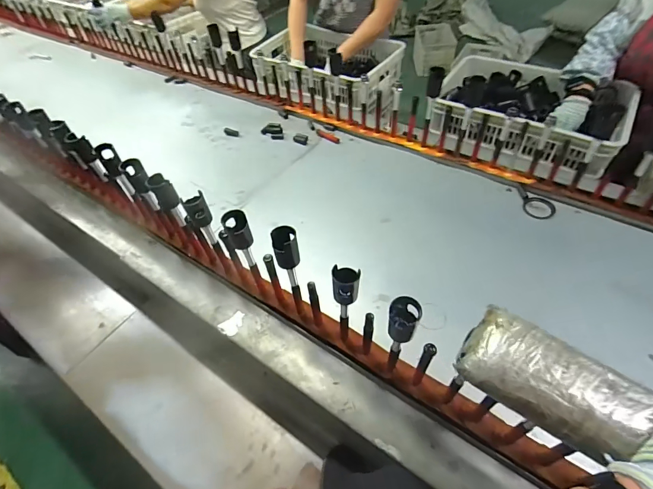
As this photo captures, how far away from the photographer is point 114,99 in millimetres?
1656

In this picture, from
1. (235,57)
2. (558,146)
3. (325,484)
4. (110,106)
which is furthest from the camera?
(110,106)

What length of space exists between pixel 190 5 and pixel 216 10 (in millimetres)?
234

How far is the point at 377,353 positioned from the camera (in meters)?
0.686

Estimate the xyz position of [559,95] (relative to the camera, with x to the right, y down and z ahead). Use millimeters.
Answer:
(881, -562, 1342)

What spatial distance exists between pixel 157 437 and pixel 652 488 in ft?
2.919

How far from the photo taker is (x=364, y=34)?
162.3 centimetres

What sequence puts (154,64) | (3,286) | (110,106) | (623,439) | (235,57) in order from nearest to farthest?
(623,439)
(3,286)
(235,57)
(110,106)
(154,64)

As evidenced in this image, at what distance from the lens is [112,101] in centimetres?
163.7

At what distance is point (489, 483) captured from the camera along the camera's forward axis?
22.26 inches

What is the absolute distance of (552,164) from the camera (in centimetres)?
106.6

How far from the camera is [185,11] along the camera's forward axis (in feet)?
6.779

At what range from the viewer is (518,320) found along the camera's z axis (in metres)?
0.396

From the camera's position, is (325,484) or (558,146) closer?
(325,484)

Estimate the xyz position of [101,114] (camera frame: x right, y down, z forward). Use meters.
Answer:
(-0.964, -0.555, 1.519)

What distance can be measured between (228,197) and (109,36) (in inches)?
59.46

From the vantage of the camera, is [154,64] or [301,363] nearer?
[301,363]

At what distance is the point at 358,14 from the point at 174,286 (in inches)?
56.93

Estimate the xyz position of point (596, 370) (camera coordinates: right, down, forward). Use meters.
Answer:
(0.270, 0.125, 0.354)

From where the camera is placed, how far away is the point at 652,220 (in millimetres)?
1052

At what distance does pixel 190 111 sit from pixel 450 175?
112.2 cm

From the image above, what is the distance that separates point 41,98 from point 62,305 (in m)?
1.115
